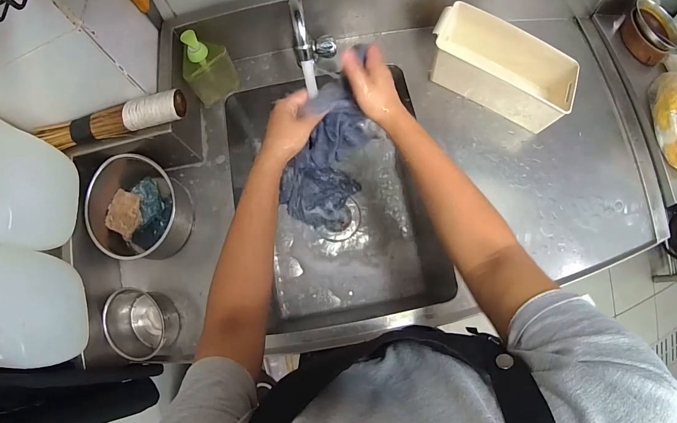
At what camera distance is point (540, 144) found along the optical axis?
0.665 m

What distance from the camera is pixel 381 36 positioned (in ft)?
2.356

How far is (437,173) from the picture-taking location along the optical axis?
0.424 meters

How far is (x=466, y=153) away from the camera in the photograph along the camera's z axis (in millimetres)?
656

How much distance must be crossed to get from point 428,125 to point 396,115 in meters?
0.234

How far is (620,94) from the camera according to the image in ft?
2.170

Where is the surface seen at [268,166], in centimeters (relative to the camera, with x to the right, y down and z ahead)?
(-8.8, -5.6, 46.8)

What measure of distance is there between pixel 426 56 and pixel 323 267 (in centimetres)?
52.2

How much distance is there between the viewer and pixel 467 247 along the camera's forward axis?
0.389 m

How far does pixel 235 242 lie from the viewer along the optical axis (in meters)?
0.436

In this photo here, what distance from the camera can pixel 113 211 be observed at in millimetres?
603

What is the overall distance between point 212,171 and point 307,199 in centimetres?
28.4

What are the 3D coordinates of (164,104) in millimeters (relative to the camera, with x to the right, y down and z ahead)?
(-247, -148, 480)

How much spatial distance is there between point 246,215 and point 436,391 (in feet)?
0.974

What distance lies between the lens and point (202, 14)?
1.902 feet

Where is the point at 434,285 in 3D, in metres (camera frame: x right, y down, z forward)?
(0.199, 0.156, 0.762)

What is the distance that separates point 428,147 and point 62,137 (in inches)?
22.24
